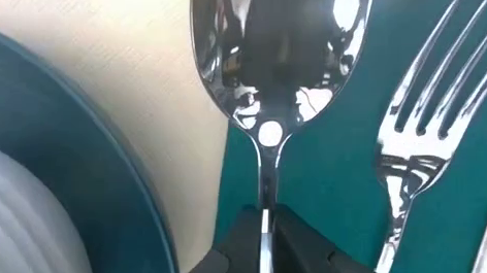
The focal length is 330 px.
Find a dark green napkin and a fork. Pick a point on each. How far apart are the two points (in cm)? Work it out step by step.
Dark green napkin: pixel (331, 190), depth ≈ 12.6 cm
Fork: pixel (416, 147), depth ≈ 11.5 cm
Gap in the image plane ≈ 3.1 cm
Depth gap = 12.6 - 11.5 = 1.1 cm
Distance = √(gap in the image plane² + depth gap²) = √(3.1² + 1.1²) = 3.3 cm
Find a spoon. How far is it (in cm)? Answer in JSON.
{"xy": [279, 27], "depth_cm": 9.3}
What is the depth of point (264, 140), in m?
0.106
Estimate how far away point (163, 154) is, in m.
0.138
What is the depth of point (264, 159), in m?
0.112
